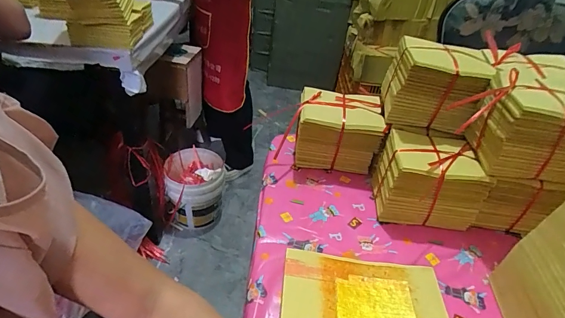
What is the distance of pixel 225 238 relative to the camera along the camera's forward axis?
151.8 cm

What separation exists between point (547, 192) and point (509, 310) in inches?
8.29

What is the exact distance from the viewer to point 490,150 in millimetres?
579

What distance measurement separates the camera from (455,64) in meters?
0.611

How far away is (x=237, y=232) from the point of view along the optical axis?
60.65 inches

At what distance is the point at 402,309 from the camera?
0.490m

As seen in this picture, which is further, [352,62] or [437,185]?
[352,62]

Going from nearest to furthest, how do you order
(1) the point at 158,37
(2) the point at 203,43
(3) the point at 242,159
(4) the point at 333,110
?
1. (4) the point at 333,110
2. (1) the point at 158,37
3. (2) the point at 203,43
4. (3) the point at 242,159

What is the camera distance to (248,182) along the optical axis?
5.800 feet

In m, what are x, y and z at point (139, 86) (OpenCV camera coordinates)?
(-0.417, -0.212, 1.029)

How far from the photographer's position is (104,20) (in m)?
0.908

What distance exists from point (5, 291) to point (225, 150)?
175.0 centimetres

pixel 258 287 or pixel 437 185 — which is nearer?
pixel 258 287

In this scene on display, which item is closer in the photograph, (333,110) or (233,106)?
(333,110)

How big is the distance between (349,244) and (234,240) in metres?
0.969

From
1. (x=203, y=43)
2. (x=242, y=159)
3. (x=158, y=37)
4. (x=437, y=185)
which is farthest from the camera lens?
(x=242, y=159)

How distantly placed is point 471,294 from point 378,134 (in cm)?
30.9

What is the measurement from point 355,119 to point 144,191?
3.278 feet

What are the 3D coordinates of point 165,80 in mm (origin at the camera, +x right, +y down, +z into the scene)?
(-467, -312, 1411)

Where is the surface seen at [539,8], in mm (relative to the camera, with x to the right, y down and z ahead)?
(761, -446, 1044)

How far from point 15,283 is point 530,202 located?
70.6cm

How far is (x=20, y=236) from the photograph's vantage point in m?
0.213

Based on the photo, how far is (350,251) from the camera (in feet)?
1.929
